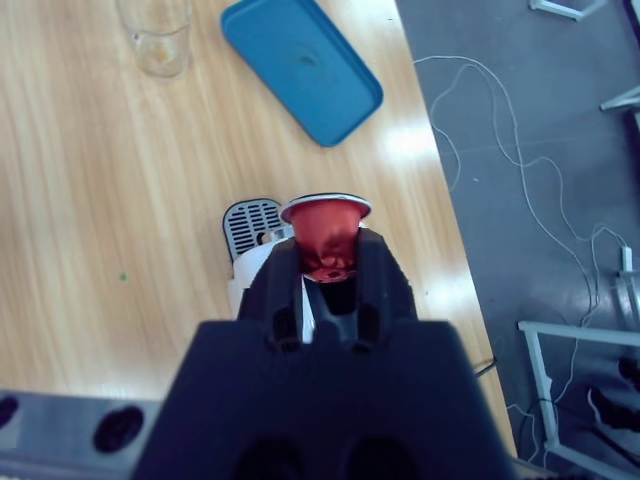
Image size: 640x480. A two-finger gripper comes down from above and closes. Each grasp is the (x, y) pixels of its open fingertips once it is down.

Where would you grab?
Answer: [[120, 36], [202, 48]]

